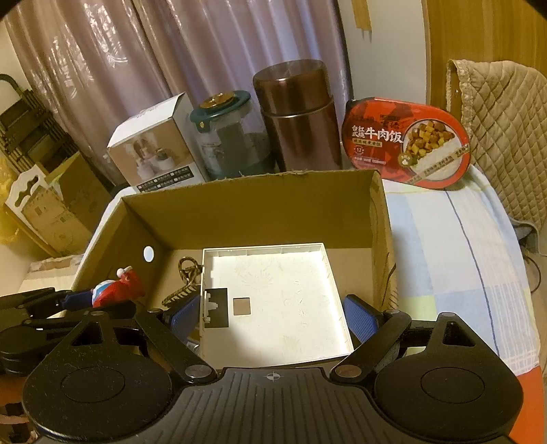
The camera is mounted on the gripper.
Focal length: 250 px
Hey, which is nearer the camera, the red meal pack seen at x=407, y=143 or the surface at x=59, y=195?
red meal pack seen at x=407, y=143
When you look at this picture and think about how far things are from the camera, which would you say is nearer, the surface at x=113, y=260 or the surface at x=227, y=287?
surface at x=227, y=287
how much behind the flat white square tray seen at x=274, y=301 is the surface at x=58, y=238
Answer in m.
0.797
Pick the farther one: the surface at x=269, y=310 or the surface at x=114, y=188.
surface at x=114, y=188
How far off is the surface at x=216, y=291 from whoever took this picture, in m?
0.142
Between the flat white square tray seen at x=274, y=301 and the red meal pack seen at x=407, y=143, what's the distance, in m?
0.325
